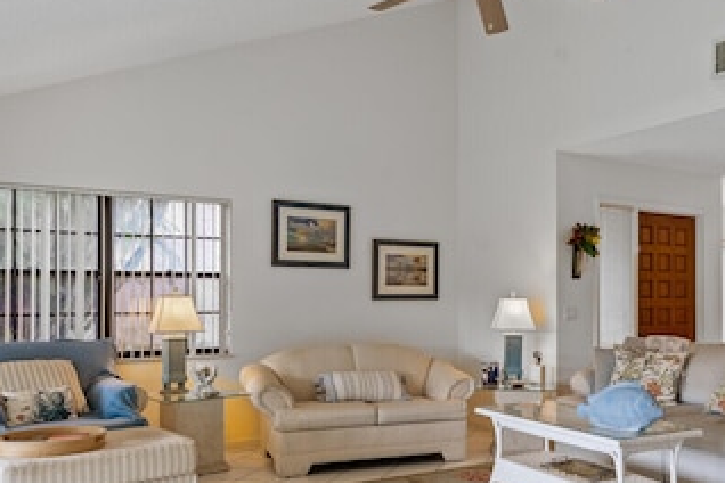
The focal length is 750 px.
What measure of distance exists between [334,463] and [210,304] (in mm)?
1692

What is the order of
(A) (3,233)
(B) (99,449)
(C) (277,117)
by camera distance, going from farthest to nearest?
(C) (277,117) → (A) (3,233) → (B) (99,449)

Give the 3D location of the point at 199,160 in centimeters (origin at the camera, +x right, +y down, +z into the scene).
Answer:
(-123, -61, 608)

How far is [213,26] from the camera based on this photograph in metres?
5.35

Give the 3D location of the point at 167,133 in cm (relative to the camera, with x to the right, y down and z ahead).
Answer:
(-144, -80, 597)

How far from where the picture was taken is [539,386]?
5.79 meters

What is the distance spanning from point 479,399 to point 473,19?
141 inches

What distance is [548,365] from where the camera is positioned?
6.00 meters

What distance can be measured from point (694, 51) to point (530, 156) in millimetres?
1770

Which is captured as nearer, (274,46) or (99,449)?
(99,449)

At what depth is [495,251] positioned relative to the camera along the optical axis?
262 inches

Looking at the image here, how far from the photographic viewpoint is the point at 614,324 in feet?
21.3

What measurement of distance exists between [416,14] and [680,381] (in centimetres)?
416

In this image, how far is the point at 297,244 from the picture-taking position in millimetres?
6408

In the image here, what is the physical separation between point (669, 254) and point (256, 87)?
3911mm

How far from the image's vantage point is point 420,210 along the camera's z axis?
23.0ft

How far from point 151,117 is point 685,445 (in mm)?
4423

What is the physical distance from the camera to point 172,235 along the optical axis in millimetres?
5974

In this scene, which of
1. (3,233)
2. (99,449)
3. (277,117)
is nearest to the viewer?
(99,449)

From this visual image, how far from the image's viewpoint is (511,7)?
22.2 feet

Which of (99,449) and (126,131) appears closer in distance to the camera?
(99,449)

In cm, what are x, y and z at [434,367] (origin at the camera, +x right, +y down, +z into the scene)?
(58, 102, 588)
